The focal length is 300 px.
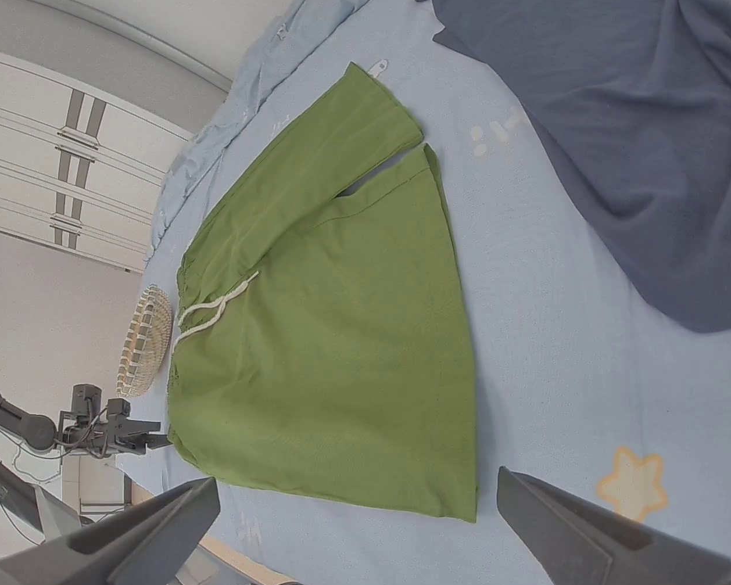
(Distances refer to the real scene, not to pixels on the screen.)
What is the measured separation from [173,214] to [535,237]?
1210mm

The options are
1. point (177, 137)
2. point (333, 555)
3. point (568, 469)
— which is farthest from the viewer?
point (177, 137)

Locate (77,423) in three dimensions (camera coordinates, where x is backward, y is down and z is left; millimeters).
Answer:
(-365, 216, 514)

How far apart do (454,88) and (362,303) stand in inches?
8.75

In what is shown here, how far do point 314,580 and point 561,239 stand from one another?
310mm

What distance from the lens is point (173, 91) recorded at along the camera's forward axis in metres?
1.231

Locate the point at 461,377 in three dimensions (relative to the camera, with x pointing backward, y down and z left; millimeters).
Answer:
(-165, 48, -55)

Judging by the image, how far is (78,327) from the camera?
6.322ft

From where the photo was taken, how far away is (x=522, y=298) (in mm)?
164

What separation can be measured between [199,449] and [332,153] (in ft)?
1.254

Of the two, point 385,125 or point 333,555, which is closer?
point 333,555

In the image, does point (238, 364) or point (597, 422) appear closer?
point (597, 422)

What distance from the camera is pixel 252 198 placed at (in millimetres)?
450

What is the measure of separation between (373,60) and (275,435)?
47.9 cm

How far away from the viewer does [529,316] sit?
0.519 feet

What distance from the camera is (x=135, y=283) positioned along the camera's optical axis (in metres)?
2.275

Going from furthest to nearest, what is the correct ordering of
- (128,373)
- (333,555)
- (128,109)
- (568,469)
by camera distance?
(128,109) → (128,373) → (333,555) → (568,469)

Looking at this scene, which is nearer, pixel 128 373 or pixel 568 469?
pixel 568 469

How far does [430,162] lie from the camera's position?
0.771 feet

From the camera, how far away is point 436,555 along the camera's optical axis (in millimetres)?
138

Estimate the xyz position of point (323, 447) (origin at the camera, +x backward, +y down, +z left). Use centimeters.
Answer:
(-19.6, 11.0, 3.0)

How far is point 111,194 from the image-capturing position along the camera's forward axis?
4.738 ft

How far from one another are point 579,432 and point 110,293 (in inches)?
120.32
